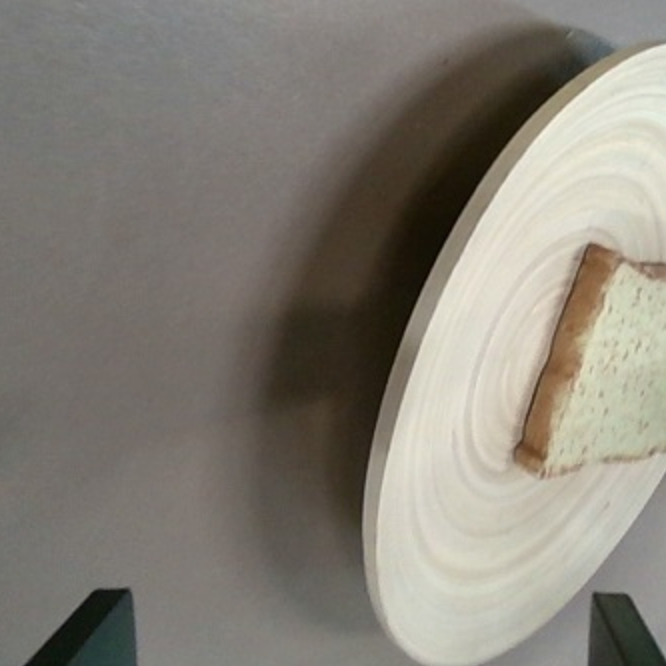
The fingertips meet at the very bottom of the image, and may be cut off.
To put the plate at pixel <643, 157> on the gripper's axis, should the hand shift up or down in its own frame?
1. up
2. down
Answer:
1.
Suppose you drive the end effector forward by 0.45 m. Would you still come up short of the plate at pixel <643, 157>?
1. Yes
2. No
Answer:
2.
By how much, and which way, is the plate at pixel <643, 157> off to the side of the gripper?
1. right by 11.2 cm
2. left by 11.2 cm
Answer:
1.
